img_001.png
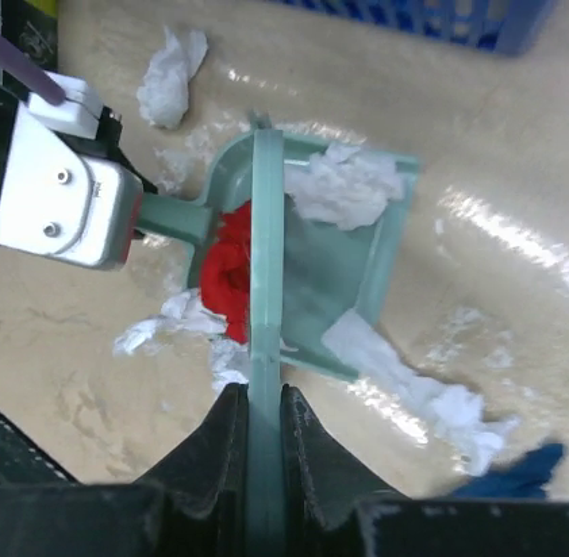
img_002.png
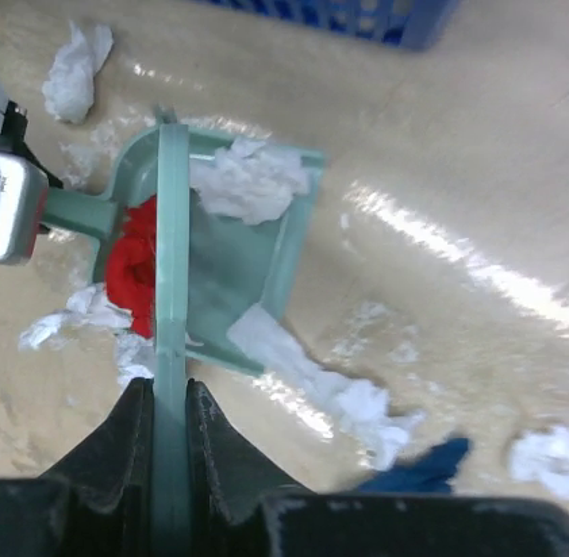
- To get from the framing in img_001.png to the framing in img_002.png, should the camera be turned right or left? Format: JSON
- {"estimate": "right"}
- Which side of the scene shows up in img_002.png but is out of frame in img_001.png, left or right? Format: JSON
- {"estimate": "right"}
